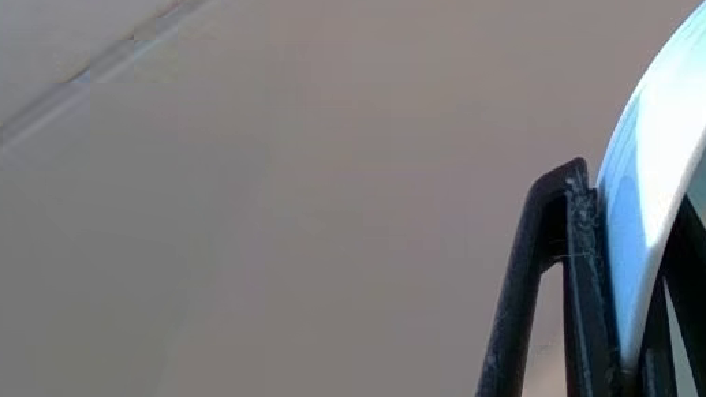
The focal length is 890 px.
Looking at pixel (417, 257) and pixel (0, 83), the camera sits closer to pixel (417, 257).
The picture puts pixel (355, 389) at a depth of 322 millimetres.
Seen from the camera, pixel (239, 49) lies at a depth of 380 millimetres.
In the comparison between pixel (271, 55) and pixel (429, 326), the closer to the camera is pixel (429, 326).
Pixel (266, 345) lies at roughly 336 millimetres from the camera.
